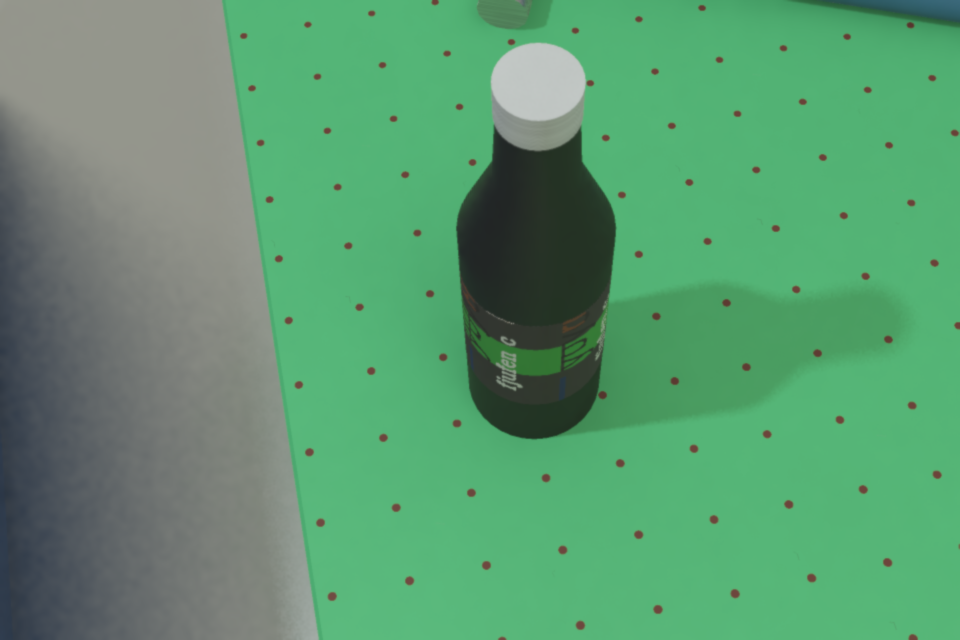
How far away does pixel (x=586, y=398) sit from the point where this was shot, in cm? Tell me briefly.
Roughly 64.6 cm from the viewpoint.
Along the viewing direction, how far away is pixel (x=1, y=326), in cm? Tell me briefly.
Close to 139.5 cm.
Along the optical axis, what's the offset from pixel (x=569, y=602) to pixel (x=87, y=61), in cm? Tell me briefly.
My estimate is 90.2 cm.
Now find how far pixel (x=586, y=398) is from the bottle at pixel (x=535, y=253). Report lengths in cm. Tell me briefly.
Approximately 13.9 cm.
